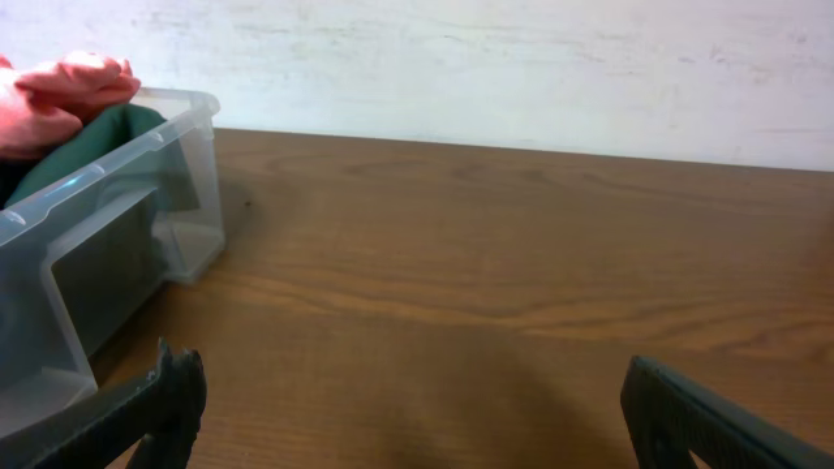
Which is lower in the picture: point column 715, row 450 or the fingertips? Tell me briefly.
In the picture, point column 715, row 450 appears lower than the fingertips.
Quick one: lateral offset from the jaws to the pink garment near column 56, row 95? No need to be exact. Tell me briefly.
For the pink garment near column 56, row 95: 0.24 meters left.
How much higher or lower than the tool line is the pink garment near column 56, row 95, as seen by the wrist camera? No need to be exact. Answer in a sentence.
Jog 0.04 meters up.
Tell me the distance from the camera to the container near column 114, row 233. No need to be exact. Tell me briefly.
Maybe 0.28 meters.
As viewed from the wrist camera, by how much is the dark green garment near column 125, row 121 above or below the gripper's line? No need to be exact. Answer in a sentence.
You need 0.02 meters up.
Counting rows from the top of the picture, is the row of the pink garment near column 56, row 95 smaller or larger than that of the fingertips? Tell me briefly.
The row number is smaller for the pink garment near column 56, row 95.
